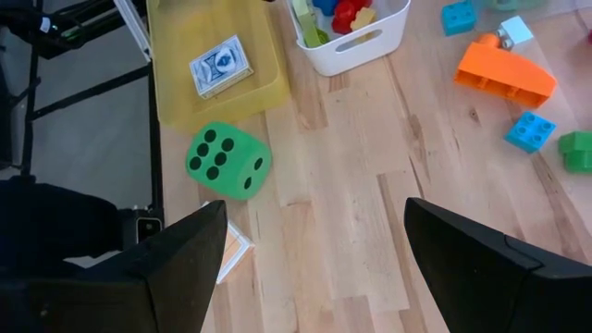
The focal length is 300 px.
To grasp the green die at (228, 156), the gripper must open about 10.4 cm.
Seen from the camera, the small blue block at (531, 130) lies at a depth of 31.5 cm.
